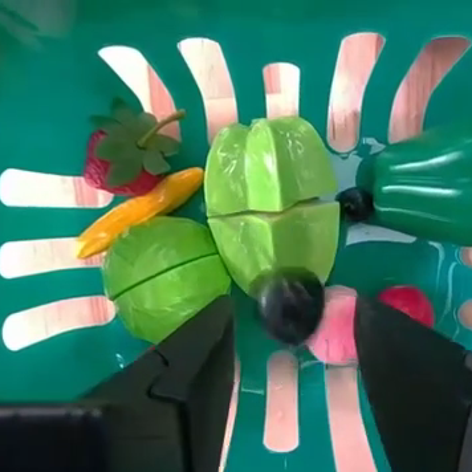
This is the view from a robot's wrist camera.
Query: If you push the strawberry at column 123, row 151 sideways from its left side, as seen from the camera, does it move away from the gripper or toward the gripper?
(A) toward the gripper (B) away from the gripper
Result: (A)
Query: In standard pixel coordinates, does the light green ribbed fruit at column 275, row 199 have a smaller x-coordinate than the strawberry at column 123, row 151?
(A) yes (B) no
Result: (B)
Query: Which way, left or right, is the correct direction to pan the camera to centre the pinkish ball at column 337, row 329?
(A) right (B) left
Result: (A)
